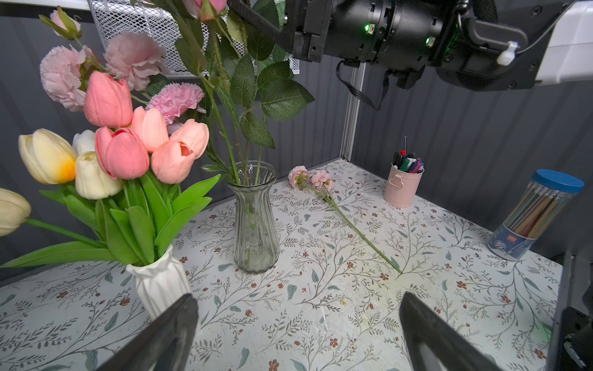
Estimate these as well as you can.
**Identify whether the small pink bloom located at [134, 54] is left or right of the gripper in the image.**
left

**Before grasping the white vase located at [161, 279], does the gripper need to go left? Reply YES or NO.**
YES

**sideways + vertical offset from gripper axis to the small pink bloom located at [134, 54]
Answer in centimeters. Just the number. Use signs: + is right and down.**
[-20, -11]

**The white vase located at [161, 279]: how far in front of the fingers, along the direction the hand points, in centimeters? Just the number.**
12

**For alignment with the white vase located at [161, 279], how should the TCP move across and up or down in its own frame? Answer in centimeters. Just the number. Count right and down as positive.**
[-17, 13]

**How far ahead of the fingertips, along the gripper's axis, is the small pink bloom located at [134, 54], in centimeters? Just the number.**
24

